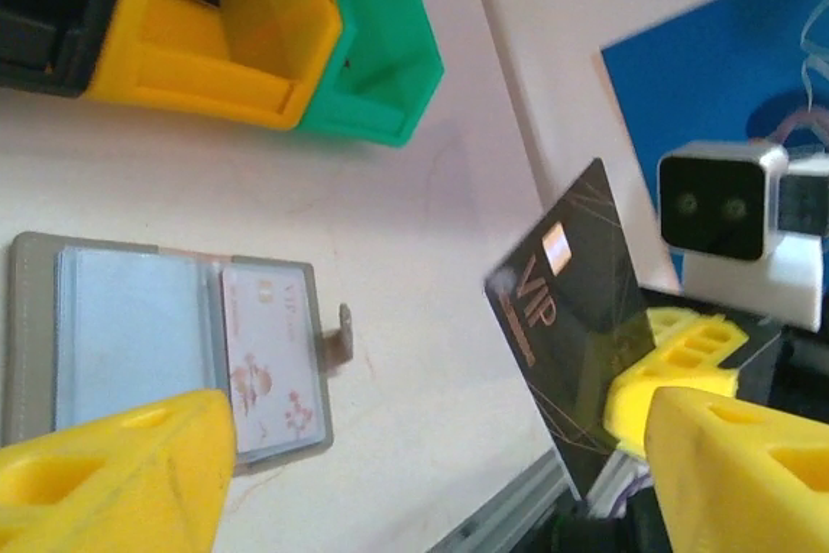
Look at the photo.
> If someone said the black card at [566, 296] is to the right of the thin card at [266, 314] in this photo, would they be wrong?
No
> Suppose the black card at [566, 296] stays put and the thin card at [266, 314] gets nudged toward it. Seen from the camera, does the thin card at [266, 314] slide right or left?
Right
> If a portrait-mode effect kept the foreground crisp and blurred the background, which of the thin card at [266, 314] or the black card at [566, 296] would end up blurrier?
The thin card
